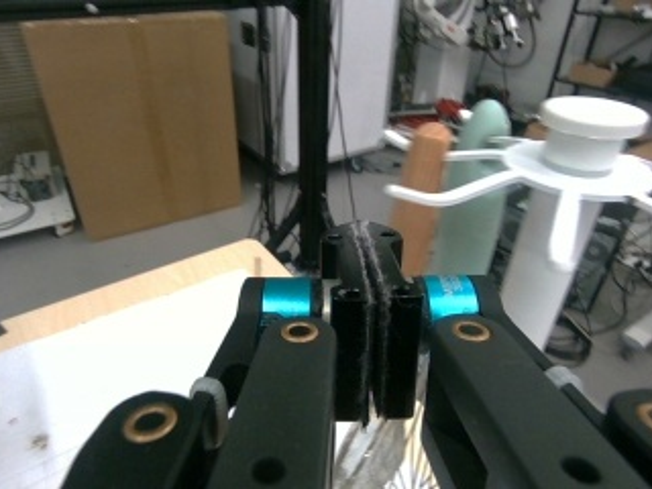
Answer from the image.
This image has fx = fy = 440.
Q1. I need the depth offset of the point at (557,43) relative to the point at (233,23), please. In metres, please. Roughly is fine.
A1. 0.6

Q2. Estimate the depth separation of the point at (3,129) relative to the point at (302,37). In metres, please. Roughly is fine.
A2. 0.9

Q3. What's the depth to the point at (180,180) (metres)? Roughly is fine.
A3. 2.0

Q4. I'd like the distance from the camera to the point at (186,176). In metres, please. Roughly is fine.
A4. 2.0

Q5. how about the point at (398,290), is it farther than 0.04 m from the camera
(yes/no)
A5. yes

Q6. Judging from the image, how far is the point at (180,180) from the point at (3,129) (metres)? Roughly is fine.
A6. 1.0

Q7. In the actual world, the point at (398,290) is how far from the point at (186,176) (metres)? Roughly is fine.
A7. 2.1

